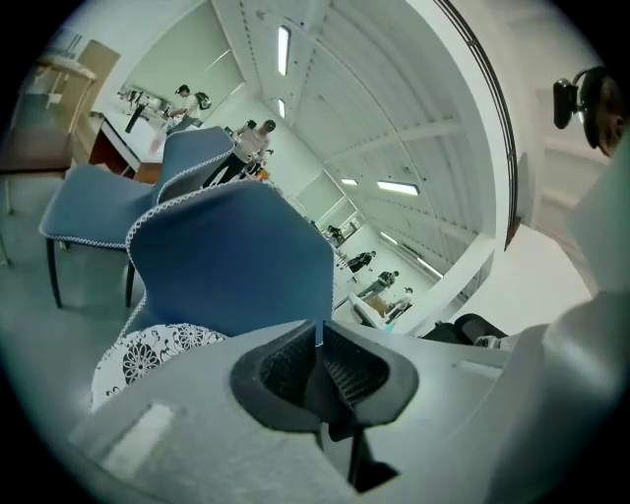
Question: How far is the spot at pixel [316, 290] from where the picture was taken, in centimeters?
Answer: 34.1 cm

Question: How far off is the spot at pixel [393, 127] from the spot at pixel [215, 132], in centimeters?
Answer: 244.5 cm

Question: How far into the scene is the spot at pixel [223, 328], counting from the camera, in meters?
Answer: 0.272 m

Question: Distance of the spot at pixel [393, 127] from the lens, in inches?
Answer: 66.9 in

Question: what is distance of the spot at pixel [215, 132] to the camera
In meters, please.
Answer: 0.384 m

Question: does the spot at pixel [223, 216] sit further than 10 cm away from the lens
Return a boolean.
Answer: True

